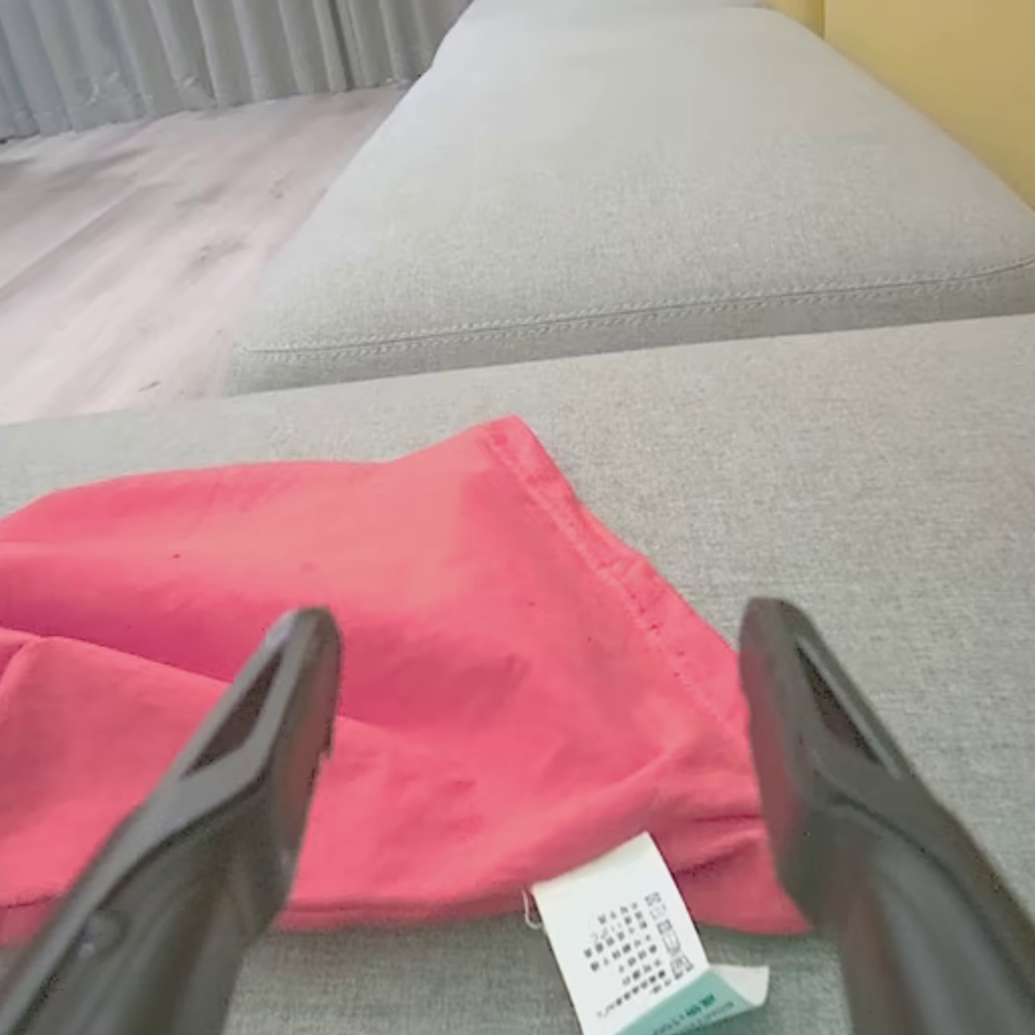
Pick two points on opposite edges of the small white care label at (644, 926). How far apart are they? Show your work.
Physical size ≈ 3.5 cm
Edges: (614, 848), (685, 1032)
Apparent size = √((685 - 614)² + (1032 - 848)²) = 197 px
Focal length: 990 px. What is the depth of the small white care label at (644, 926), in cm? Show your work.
Depth = focal length × physical size / apparent size = 990 × 3.5 / 197 = 17.6 cm
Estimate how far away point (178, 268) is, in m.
1.977
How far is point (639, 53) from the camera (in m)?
1.084
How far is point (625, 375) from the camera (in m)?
0.416
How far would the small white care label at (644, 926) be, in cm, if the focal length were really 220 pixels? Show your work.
Depth = focal length × physical size / apparent size = 220 × 3.5 / 197 = 3.9 cm
